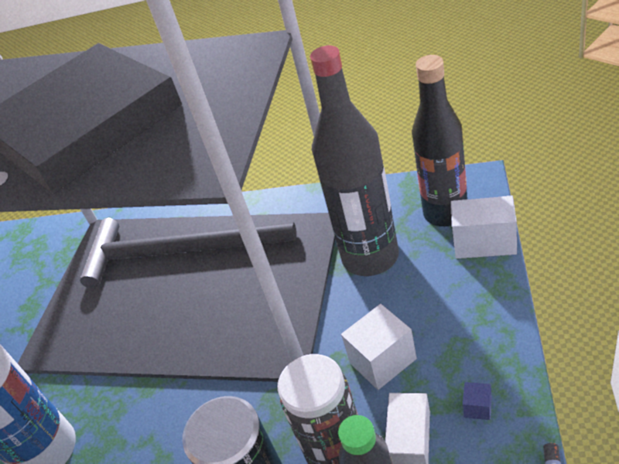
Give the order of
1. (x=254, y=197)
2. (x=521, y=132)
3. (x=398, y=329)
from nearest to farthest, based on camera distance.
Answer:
(x=398, y=329) → (x=254, y=197) → (x=521, y=132)

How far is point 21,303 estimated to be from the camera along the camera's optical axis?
999 millimetres

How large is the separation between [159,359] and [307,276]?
0.685 feet

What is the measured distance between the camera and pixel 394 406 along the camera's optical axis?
72.2 cm

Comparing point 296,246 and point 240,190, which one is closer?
point 240,190

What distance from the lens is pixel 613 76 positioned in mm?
2043

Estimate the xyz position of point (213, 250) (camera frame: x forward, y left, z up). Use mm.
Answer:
(979, 132, -26)

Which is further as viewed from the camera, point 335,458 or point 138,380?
point 138,380

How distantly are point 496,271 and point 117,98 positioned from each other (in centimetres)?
47.9

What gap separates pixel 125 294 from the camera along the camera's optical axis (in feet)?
3.14

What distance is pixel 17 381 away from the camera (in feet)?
2.37

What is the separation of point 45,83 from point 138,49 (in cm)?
12.7

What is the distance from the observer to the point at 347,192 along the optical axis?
0.80m

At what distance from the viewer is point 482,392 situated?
724mm

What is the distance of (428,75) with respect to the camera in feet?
2.58

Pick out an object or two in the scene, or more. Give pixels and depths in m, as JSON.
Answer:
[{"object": "bottle", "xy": [437, 145], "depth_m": 0.834}]

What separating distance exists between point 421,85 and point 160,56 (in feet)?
0.97

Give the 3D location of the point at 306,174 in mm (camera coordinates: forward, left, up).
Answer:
(2029, 8, 164)
